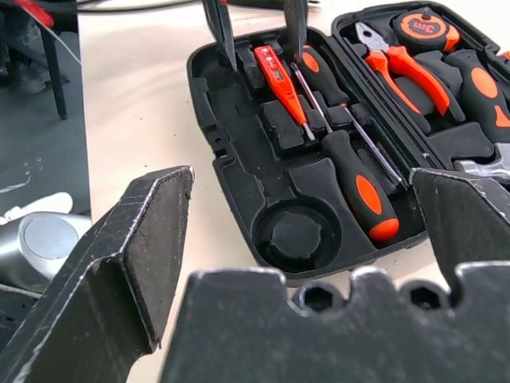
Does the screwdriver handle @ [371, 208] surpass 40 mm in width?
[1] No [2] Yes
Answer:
1
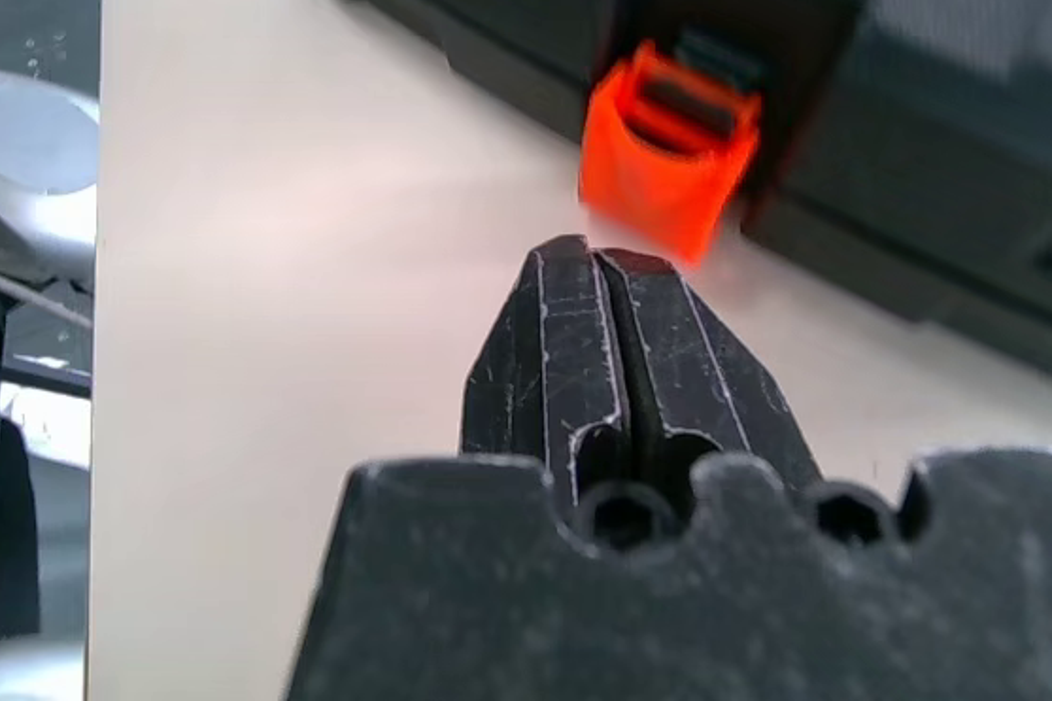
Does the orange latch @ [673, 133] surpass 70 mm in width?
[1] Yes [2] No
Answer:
2
